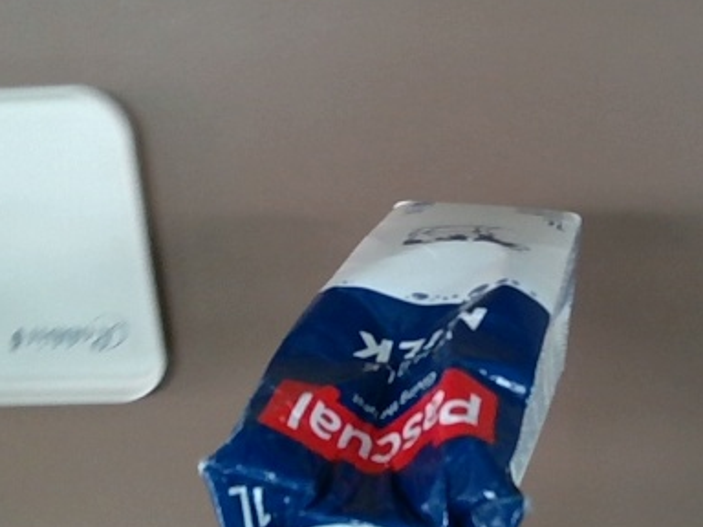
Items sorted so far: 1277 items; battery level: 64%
Prompt: Distance of the spot at pixel (x=271, y=169) from the lens, in mm? A rough figure will do. Just the number.
Response: 479

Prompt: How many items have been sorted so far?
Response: 1277 items

Prompt: Tell me how far into the scene the milk at (x=405, y=379) sits, measured from the camera. (in mm) A rough figure will do. Just the number.
Response: 150

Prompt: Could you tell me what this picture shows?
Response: A blue and white Pascual milk carton, seen upside down, is on a plain brownish surface with part of a flat whitish object with rounded corners to its left.

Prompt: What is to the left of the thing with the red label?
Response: A flat whitish object with rounded corners

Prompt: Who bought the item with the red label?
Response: I can't tell from the photo who bought it.

